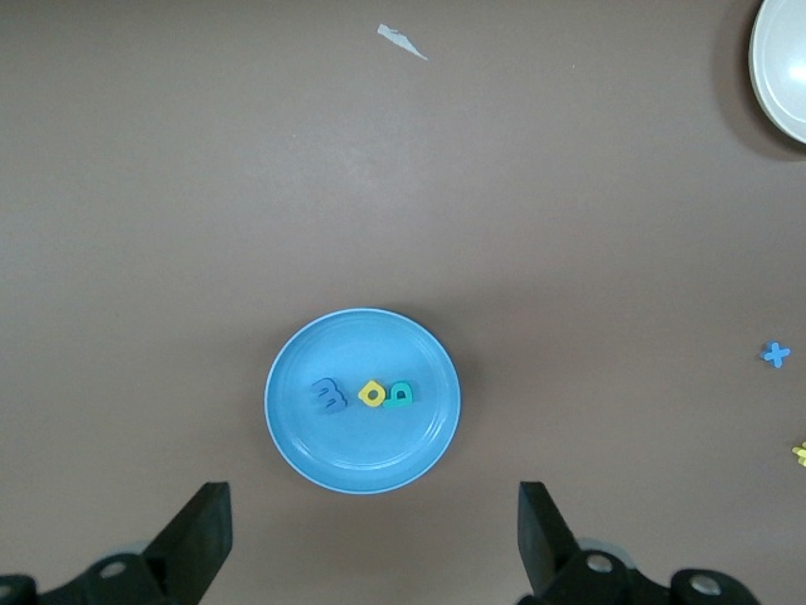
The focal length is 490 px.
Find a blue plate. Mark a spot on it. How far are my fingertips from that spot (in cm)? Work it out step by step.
Where the fingertips would meet: at (376, 492), depth: about 16.4 cm
Blue plate: at (350, 446), depth: about 52.0 cm
Forward = object depth - fingertip depth = 52.0 - 16.4 = 35.6 cm
Right of the fingertips: about -5.0 cm
Down from the fingertips: about 8.6 cm
Total distance = sqrt(forward^2 + right^2 + down^2) = sqrt(35.6^2 + (-5.0)^2 + 8.6^2) = 37.0 cm
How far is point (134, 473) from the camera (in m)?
0.515
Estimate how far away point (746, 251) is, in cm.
52.2
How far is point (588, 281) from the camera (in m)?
0.516
